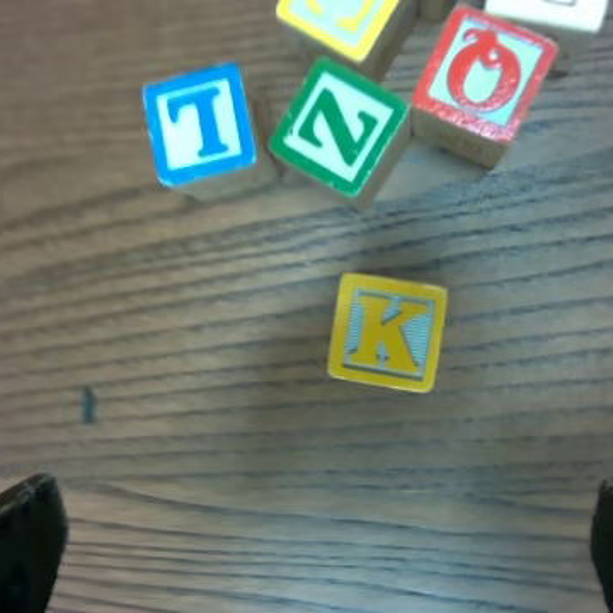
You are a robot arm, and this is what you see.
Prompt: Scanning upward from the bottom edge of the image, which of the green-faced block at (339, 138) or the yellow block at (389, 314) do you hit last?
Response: The green-faced block.

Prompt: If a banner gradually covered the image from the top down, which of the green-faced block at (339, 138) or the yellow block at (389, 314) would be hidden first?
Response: The green-faced block.

